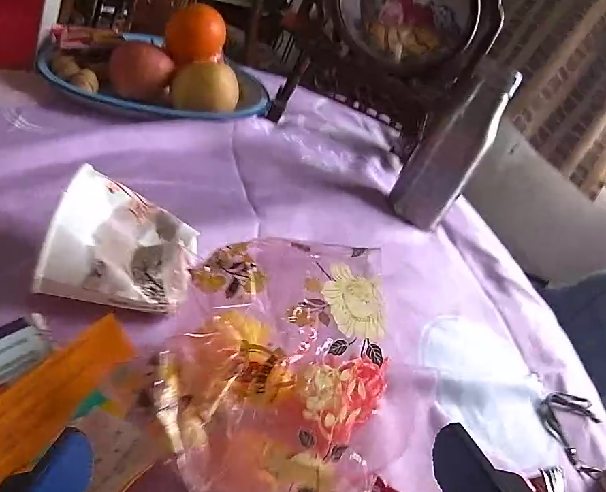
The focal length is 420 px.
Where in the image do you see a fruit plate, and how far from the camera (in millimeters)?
(250, 104), 506 millimeters

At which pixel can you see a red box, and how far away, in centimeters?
(15, 18), 38.8 centimeters

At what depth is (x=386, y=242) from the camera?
0.405m

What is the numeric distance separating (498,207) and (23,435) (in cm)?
149.7

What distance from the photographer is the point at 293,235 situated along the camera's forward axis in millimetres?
346

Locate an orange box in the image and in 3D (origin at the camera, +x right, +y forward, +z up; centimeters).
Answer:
(24, 420), at (-11.0, 12.8, -6.6)

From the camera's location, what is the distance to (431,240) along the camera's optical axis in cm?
45.7

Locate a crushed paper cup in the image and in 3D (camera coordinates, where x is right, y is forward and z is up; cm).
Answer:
(107,250), at (-10.1, 20.2, 0.0)

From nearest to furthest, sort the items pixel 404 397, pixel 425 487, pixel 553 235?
pixel 425 487
pixel 404 397
pixel 553 235

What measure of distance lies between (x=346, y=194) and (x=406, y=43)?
0.813ft

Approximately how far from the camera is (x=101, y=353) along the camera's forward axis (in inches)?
6.53

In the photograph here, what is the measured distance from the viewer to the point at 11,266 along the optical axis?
0.670 ft

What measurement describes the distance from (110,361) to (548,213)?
1.362 m

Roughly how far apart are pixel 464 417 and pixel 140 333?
22.0cm

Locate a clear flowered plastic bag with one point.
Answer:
[284, 366]

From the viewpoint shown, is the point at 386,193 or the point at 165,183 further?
the point at 386,193

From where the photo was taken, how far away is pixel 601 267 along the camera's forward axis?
1006mm

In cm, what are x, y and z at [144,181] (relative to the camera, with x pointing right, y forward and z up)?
(-12.9, 32.7, 5.7)

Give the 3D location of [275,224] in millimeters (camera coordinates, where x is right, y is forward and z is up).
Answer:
(-23, 349, 18)

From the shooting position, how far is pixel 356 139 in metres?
0.629

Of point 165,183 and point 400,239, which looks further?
point 400,239

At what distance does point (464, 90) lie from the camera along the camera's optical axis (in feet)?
1.340
